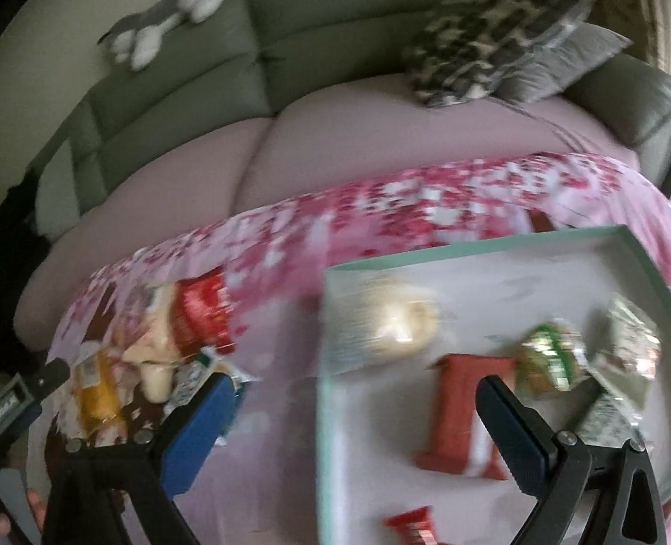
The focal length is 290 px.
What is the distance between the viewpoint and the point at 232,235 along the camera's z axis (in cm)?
34.9

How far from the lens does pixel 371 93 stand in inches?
21.40

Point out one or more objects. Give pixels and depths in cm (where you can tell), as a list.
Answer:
- green packet (551, 359): 13.4 cm
- plush toy (167, 28)
- white bun (394, 325): 16.7 cm
- teal-rimmed tray (653, 284)
- red box (460, 415): 13.0 cm
- small red candy (415, 535): 10.5 cm

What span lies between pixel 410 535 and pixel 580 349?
6.13 inches

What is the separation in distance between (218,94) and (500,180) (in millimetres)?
872

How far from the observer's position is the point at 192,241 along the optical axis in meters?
0.37

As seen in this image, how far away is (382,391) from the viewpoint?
18.3cm

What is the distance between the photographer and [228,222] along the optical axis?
1.233 feet

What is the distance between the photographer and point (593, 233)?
18.3 cm

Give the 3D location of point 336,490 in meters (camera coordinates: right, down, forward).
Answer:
(-0.002, 0.132, 0.141)

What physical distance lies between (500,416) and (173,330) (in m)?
0.27

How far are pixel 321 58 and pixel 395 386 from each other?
2.846 feet

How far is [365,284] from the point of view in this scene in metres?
0.18

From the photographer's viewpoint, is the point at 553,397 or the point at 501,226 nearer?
the point at 553,397

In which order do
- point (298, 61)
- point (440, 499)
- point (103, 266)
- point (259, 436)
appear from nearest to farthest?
point (440, 499) < point (259, 436) < point (103, 266) < point (298, 61)

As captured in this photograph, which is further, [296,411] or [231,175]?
[231,175]

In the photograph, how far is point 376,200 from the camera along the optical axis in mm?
313

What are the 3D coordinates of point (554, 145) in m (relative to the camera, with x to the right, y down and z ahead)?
(0.338, -0.208, 0.328)
